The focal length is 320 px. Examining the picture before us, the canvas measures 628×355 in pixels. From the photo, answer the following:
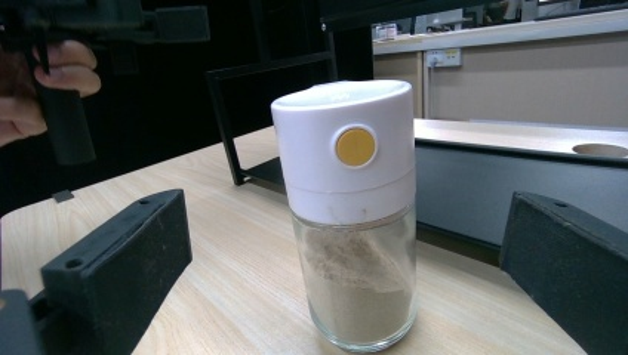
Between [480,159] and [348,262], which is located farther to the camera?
[480,159]

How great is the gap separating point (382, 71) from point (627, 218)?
1.67m

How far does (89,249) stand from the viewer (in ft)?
0.20

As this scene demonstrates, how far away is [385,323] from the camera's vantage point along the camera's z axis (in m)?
0.16

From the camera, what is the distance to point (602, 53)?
1.19 meters

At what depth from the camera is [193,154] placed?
605 mm

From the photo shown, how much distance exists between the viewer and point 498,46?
4.563ft

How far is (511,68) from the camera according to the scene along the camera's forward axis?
4.554ft

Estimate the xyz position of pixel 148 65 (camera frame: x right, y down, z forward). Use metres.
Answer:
(-0.604, -0.418, 1.181)

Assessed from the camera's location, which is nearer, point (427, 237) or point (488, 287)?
point (488, 287)

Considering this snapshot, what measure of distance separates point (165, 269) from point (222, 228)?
0.25 meters

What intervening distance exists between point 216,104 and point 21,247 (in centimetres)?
25.9

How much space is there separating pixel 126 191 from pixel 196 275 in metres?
0.28

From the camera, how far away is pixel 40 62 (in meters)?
0.23

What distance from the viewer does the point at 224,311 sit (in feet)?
0.71

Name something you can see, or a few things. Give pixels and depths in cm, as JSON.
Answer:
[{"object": "jar", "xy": [353, 222], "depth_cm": 13.7}]

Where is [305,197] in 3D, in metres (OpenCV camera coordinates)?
(-0.003, 0.008, 0.139)

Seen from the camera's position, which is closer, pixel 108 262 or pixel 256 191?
pixel 108 262
